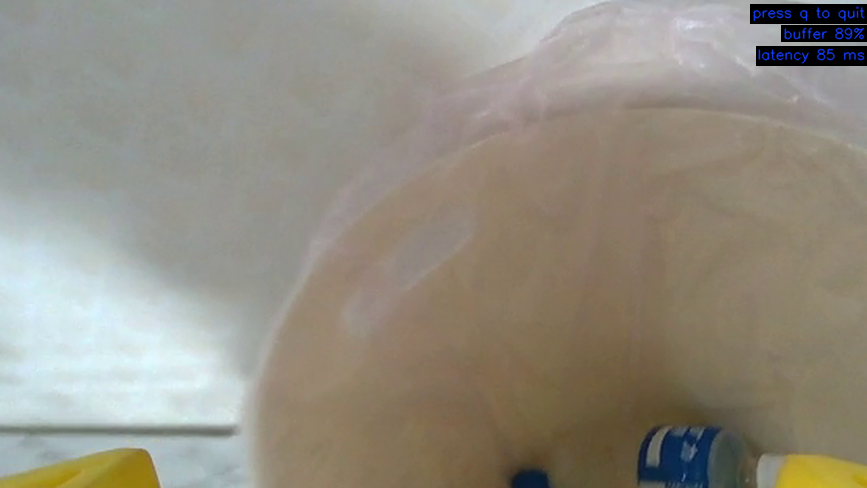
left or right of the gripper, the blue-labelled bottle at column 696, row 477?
Right.

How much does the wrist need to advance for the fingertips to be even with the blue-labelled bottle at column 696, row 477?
Approx. 21.7 cm.

